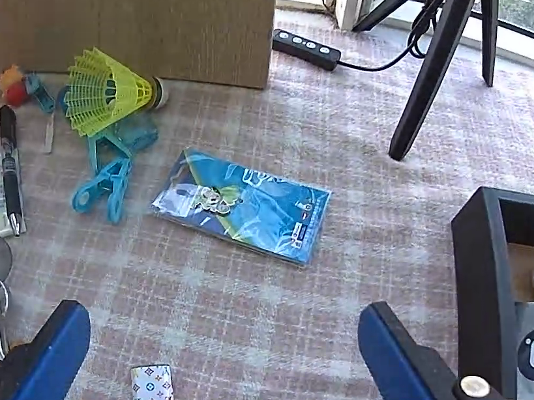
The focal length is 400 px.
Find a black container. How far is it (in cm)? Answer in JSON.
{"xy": [483, 258], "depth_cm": 18.9}
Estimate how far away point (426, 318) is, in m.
0.209
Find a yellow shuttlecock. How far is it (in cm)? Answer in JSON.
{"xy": [103, 90], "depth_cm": 28.4}
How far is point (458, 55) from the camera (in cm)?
33.7
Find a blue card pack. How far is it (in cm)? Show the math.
Location: (240, 205)
Edge pixels: (165, 180), (319, 230)
Apparent span = √((319 − 165)² + (230 − 180)²) = 162 px
Real span ≈ 10.3 cm
Depth = focal length × real span ÷ apparent span = 400 × 10.3 ÷ 162 = 25.4 cm
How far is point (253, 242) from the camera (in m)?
0.235
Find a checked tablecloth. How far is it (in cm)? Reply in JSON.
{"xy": [287, 314], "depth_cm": 21.5}
